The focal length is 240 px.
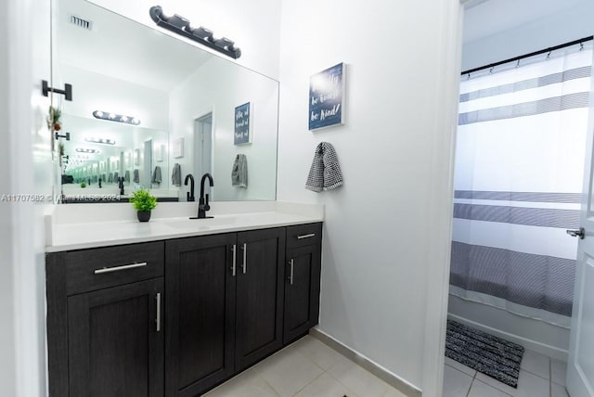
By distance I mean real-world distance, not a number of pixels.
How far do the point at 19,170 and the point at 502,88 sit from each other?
8.99 ft

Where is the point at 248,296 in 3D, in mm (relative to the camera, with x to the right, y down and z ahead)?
(-290, 582, 1452)

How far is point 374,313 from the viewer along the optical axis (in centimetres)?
158

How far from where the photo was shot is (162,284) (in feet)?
3.63

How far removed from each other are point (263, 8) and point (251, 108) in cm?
86

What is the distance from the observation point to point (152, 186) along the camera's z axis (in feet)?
5.34

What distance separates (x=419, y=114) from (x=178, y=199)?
1646 millimetres

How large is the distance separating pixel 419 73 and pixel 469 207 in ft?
4.42

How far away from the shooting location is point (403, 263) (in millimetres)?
1441

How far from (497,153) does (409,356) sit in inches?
66.9

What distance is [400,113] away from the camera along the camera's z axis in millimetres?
1441

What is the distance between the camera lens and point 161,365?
3.69 ft

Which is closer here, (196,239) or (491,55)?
(196,239)

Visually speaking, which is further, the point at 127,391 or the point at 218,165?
the point at 218,165

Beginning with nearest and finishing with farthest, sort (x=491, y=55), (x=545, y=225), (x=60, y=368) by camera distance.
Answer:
(x=60, y=368), (x=545, y=225), (x=491, y=55)

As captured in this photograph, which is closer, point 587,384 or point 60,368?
point 60,368

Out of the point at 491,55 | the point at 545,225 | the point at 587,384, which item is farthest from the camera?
the point at 491,55

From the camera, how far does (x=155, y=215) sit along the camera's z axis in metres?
1.62

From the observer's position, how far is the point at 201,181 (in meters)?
1.83

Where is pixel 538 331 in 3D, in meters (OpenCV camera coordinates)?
(1.80, 0.99, 1.82)

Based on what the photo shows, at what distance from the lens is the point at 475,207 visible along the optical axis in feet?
6.84

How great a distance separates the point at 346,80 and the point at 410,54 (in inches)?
16.9

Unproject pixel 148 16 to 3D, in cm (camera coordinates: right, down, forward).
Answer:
(-96, -118, 158)
